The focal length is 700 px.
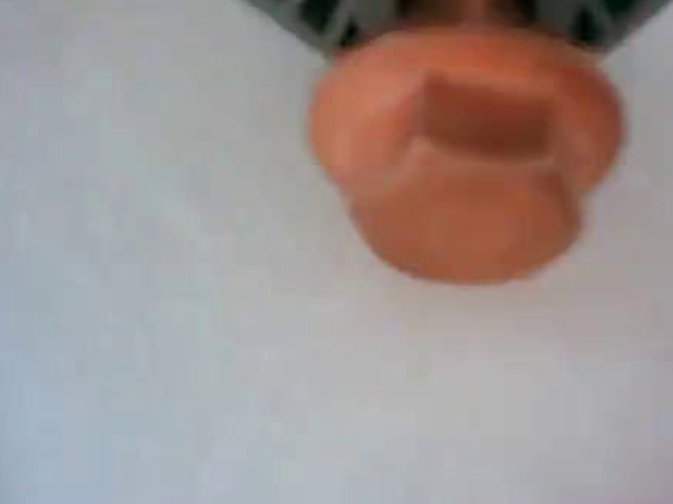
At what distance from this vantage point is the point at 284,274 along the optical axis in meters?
0.129

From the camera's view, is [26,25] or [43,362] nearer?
[26,25]

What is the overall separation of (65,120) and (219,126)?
0.026 m

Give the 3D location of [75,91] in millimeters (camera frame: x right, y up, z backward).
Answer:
(-42, 26, -108)

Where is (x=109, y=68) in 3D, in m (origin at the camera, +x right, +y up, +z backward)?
(-0.036, 0.029, -0.106)

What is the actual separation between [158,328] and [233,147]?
0.145 ft

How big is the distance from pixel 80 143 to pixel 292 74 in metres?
0.038

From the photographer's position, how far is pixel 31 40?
103mm

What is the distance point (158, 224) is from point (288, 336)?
1.39 inches

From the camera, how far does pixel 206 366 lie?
144 mm

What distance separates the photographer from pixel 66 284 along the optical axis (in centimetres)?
13.1

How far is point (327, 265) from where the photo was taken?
0.129 meters

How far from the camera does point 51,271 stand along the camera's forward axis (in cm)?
12.9

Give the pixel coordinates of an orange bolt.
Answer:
(468, 153)

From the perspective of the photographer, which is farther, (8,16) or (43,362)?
(43,362)

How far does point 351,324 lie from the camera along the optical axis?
138mm

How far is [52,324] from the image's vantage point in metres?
0.137
